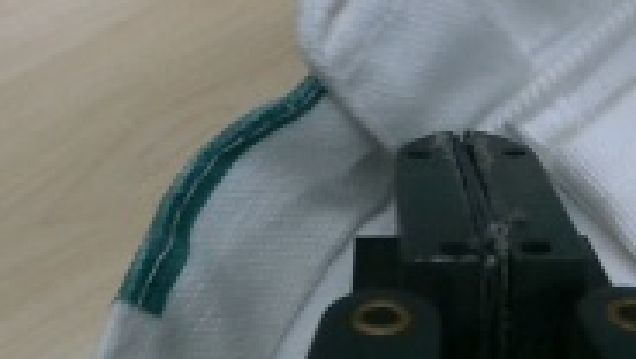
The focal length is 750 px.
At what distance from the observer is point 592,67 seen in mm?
205

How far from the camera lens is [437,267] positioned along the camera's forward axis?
0.09 meters

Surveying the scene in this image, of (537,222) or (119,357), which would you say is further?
(119,357)

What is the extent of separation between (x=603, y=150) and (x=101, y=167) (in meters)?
0.15

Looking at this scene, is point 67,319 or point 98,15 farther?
point 98,15

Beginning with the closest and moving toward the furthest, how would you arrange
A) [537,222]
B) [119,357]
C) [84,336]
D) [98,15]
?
[537,222] < [119,357] < [84,336] < [98,15]

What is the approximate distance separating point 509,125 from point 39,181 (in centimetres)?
13.7

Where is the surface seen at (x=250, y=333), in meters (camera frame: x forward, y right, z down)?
(0.184, -0.015, 0.036)

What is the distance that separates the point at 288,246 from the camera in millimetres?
186

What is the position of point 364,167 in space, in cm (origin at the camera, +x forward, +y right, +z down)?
(19.2, 1.2, -0.3)

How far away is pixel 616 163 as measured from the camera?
200mm

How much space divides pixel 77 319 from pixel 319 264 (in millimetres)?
71

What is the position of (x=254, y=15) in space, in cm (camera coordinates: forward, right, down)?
(24.9, -2.0, -5.4)

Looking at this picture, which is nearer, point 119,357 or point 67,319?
point 119,357

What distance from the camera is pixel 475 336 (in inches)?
3.47

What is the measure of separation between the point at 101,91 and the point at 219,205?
84mm

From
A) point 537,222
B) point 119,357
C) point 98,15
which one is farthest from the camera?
point 98,15

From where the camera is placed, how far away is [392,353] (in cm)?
7.2

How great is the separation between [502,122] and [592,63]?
34mm

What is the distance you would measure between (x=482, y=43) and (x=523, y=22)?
0.064 ft

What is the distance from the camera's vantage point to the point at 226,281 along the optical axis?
18.0cm

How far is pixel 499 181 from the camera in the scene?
0.391 feet

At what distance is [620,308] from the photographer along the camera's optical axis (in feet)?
0.25
